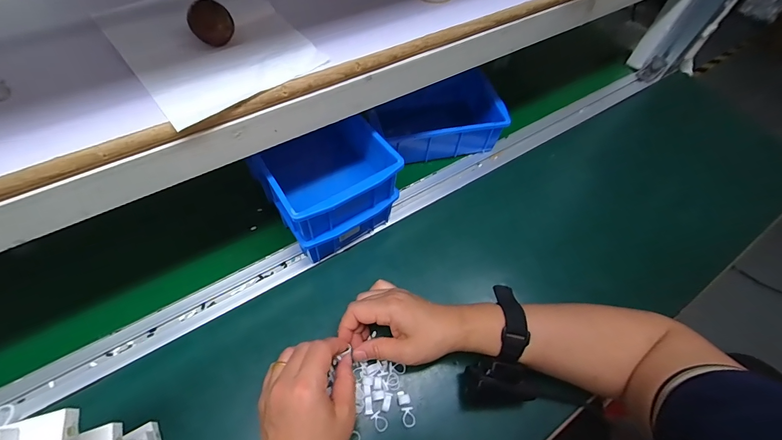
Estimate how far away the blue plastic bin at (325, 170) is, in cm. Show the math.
Endpoints: (275, 205), (389, 144)
Real size ≈ 14.4 cm
Size in pixels = sqrt((389 - 275)^2 + (205 - 144)^2) = 129 px
Focal length ≈ 350 px
Depth = focal length * real size / size in pixels = 350 * 14.4 / 129 = 39.1 cm
